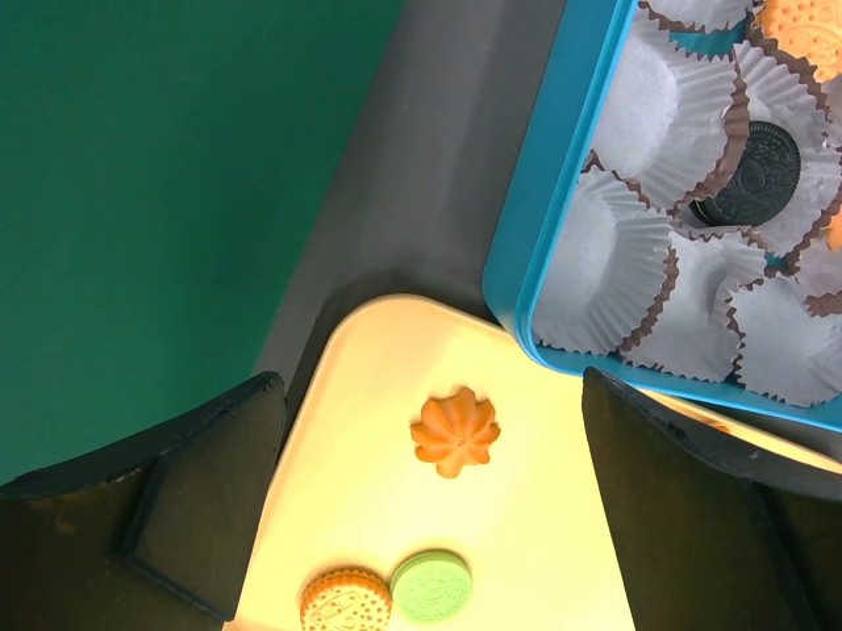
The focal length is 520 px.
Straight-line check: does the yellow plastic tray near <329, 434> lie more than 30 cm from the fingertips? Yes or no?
No
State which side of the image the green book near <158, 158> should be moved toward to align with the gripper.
Right
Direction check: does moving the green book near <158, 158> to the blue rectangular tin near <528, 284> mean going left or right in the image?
Right
